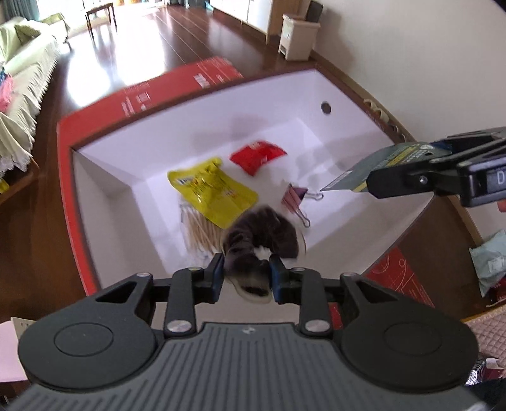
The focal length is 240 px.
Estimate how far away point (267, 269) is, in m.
0.13
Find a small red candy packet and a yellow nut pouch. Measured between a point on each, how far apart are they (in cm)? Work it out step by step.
Small red candy packet: at (255, 154), depth ≈ 32.5 cm
Yellow nut pouch: at (215, 194), depth ≈ 28.7 cm
Difference across the image ≈ 7.6 cm
Depth difference = 32.5 - 28.7 = 3.8 cm
Distance = sqrt(difference across the image^2 + depth difference^2) = sqrt(7.6^2 + 3.8^2) = 8.5 cm
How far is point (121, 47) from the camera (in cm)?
177.9
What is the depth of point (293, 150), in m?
0.36
